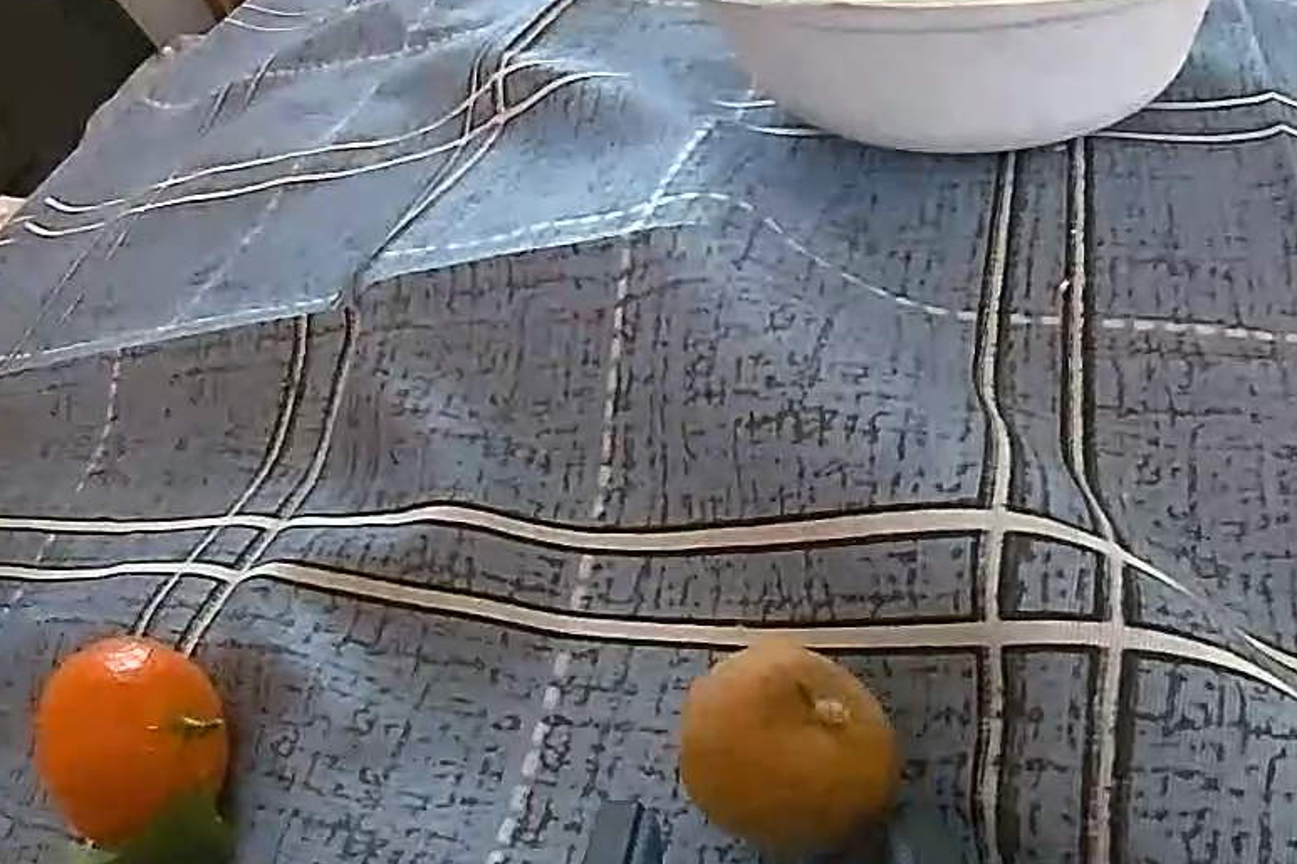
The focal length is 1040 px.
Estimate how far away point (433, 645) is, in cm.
16.0
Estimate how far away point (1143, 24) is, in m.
0.17
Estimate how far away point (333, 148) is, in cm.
29.0
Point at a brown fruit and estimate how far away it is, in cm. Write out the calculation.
Pixel: (786, 744)
Edge pixels: (719, 662), (848, 838)
Span in pixels = sqrt((848 - 719)**2 + (838 - 662)**2) = 218 px
Actual span ~ 2.5 cm
Distance from the camera = focal length * actual span / span in pixels = 1040 * 2.5 / 218 = 11.9 cm
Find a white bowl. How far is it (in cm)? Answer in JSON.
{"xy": [953, 69], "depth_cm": 18.2}
